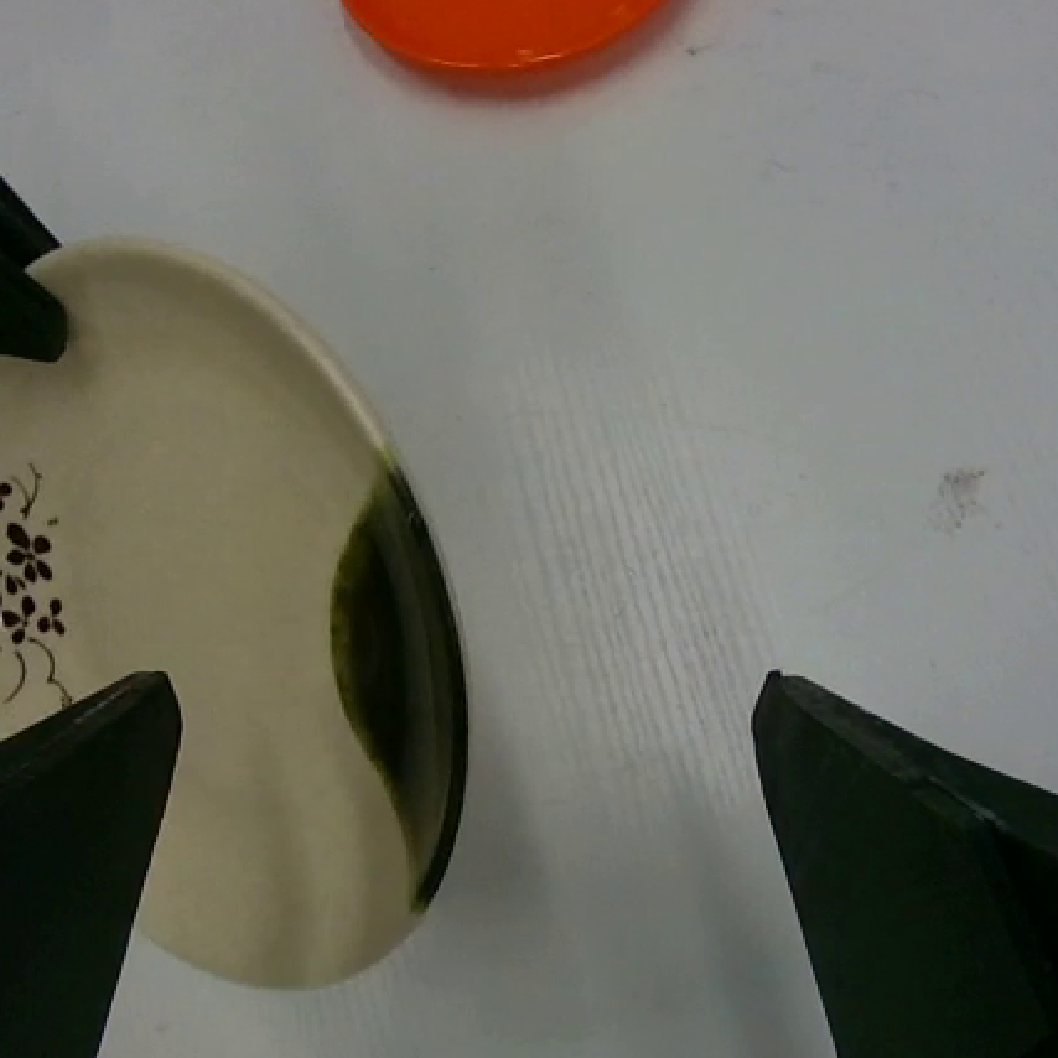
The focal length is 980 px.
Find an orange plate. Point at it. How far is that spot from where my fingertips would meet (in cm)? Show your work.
Where the fingertips would meet: pixel (460, 695), depth ≈ 14.9 cm
Orange plate: pixel (506, 6), depth ≈ 38.0 cm
Ahead = object depth - fingertip depth = 38.0 - 14.9 = 23.1 cm
Right of the fingertips ≈ 1.8 cm
Down from the fingertips ≈ -23.7 cm
Distance = sqrt(ahead^2 + right^2 + down^2) = sqrt(23.1^2 + 1.8^2 + (-23.7)^2) = 33.1 cm
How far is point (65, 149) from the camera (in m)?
0.409
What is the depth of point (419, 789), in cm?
17.1
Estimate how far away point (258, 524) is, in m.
0.194
